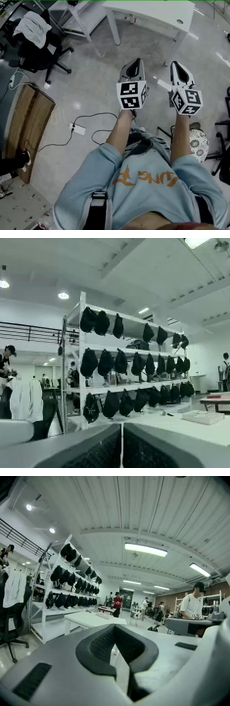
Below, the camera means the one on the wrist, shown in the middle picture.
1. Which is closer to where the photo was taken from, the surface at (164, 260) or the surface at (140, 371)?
That would be the surface at (140, 371).
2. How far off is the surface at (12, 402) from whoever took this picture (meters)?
About 0.84 metres.
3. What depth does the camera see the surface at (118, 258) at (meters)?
Around 1.93 metres.
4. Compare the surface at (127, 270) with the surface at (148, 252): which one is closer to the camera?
The surface at (148, 252) is closer to the camera.
